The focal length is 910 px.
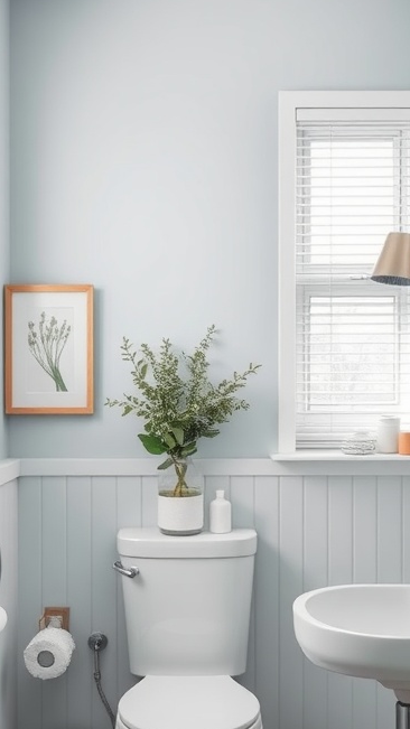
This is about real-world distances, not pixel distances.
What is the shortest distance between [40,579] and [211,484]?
24.7 inches

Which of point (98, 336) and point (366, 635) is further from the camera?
point (98, 336)

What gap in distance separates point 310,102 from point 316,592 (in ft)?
5.06

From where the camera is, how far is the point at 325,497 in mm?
2876

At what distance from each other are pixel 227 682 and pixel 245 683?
31cm

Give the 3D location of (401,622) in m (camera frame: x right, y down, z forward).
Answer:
(0.51, 0.67, 2.31)

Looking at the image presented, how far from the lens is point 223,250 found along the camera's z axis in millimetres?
2941

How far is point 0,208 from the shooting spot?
2.80 metres

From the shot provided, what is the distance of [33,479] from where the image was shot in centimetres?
290

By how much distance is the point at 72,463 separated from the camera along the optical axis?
2.89 meters

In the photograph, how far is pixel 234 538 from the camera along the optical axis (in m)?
2.71

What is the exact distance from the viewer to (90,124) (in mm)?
2953

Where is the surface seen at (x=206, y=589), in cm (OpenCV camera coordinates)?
(0, 67, 267)

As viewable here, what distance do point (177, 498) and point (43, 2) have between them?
1.62m

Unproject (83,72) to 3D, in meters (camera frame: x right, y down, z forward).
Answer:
(-0.38, -0.92, 2.96)

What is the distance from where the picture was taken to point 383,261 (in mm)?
2634

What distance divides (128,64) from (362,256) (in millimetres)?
962

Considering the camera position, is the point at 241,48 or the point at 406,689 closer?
the point at 406,689

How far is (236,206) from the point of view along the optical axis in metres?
2.95

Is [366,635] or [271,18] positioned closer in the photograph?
[366,635]

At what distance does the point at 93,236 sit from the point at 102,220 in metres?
0.06
